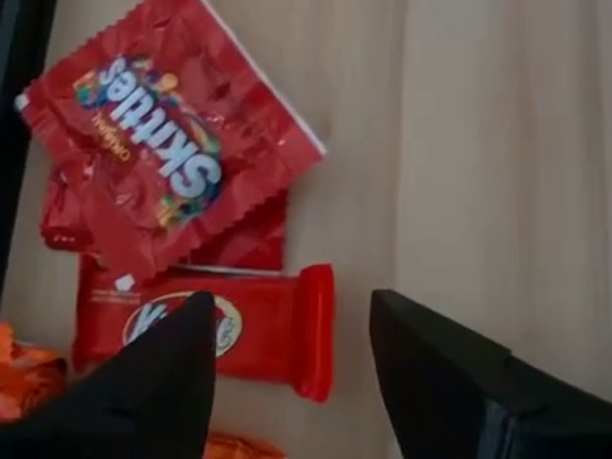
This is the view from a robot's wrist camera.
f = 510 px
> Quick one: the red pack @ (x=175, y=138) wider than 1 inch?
yes
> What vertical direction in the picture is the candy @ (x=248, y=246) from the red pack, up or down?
down
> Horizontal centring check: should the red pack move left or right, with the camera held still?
right
